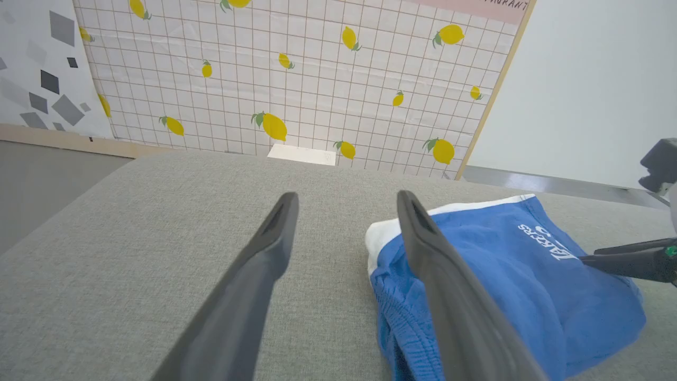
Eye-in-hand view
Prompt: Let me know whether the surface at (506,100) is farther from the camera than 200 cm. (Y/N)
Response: N.

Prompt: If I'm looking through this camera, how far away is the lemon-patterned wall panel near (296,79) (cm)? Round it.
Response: 77 cm.

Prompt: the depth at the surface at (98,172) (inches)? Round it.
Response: 33 in.

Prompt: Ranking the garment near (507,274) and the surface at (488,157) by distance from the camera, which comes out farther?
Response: The surface at (488,157).

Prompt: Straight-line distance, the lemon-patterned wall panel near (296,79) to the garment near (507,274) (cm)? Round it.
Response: 74 cm.

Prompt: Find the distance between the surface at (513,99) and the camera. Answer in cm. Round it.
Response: 95 cm.

